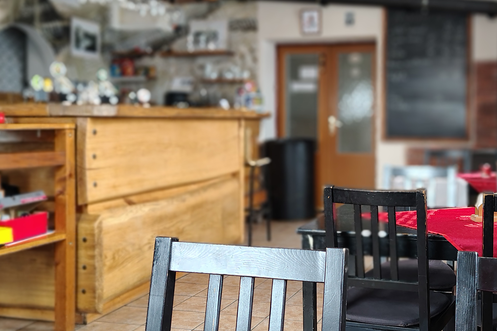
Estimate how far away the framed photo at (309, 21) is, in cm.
759.2
